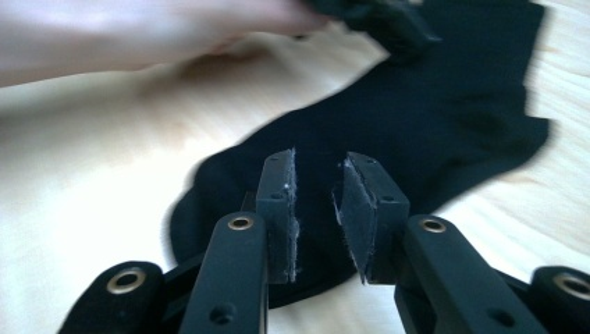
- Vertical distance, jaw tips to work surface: 0.040 m
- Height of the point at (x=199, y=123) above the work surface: 0.000 m
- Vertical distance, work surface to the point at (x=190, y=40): 0.041 m
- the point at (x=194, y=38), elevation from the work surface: 0.042 m
